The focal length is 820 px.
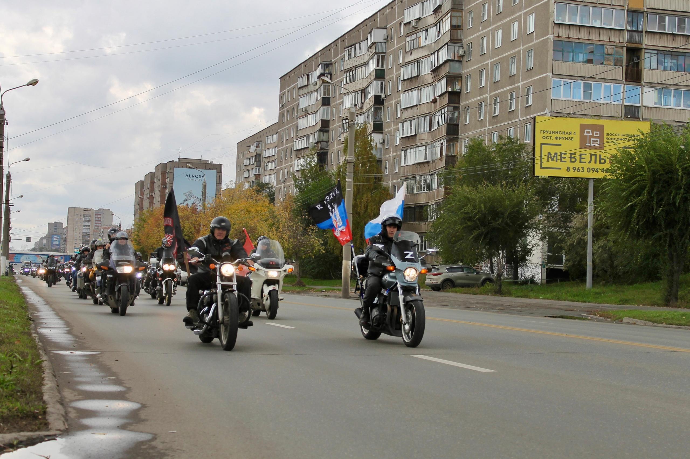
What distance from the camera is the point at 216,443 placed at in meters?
5.34

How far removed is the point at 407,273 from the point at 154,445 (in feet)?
19.9

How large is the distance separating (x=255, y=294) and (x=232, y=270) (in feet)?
23.4

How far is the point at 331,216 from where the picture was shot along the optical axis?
31703mm

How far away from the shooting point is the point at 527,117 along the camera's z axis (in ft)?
177

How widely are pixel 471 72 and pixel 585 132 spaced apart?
22.6 m

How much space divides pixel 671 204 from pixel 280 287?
15.9m

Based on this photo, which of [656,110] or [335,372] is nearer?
[335,372]

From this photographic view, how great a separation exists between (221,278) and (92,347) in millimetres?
1990

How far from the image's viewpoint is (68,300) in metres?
24.9

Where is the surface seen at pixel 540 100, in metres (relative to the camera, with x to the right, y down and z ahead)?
(12.45, -8.18, 52.25)

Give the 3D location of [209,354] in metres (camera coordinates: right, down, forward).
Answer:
(-1.67, 1.54, 10.14)

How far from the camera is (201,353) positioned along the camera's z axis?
10.2m

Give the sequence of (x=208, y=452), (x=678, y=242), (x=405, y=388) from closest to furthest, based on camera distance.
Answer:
(x=208, y=452)
(x=405, y=388)
(x=678, y=242)

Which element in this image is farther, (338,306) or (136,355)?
(338,306)

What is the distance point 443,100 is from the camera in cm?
6212

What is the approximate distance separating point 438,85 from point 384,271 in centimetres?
5320

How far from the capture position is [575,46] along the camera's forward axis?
51.8 m

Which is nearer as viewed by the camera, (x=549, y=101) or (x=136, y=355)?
(x=136, y=355)

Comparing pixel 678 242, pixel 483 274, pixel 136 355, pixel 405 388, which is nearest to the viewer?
pixel 405 388

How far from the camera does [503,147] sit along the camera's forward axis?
52750mm

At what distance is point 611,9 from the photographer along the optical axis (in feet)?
171

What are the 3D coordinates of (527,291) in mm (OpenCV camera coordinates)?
(8664, 2948, 39000)
